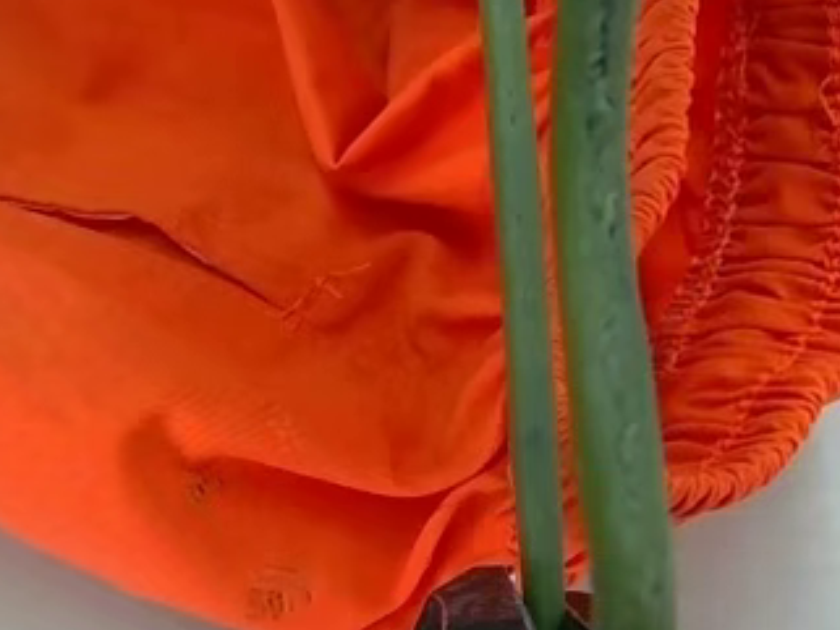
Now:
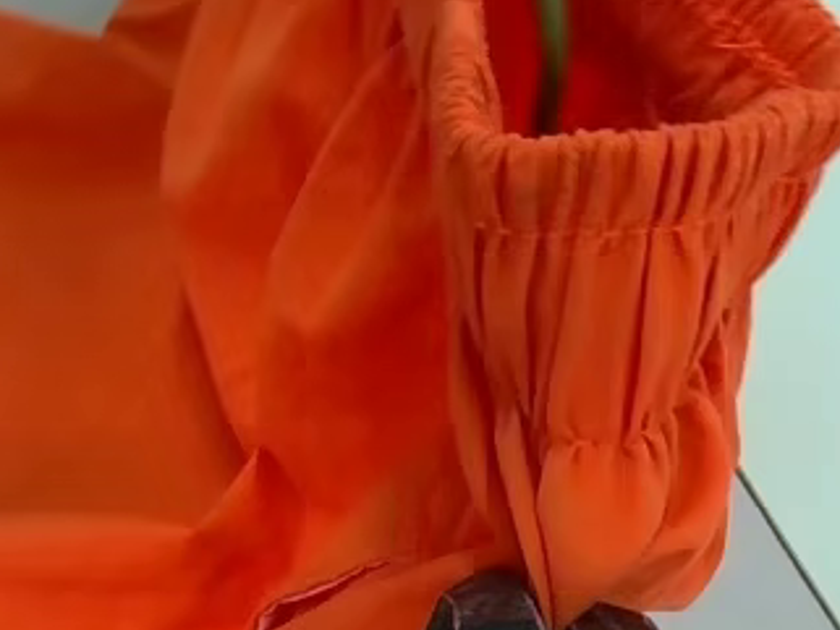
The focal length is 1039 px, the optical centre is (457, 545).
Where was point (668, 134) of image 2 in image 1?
moved
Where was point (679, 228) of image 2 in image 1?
moved
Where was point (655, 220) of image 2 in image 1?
moved
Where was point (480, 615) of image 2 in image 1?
on the gripper
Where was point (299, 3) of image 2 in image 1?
out of view
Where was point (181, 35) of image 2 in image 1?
out of view
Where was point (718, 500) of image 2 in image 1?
moved
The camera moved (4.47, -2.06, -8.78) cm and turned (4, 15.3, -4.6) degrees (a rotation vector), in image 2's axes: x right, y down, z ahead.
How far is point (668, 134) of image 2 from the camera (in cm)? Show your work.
Match in image 1: it moved, so can't triangulate
Estimated depth ≈ 7.0 cm
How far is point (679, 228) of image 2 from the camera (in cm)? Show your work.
Match in image 1: it moved, so can't triangulate
Estimated depth ≈ 7.5 cm
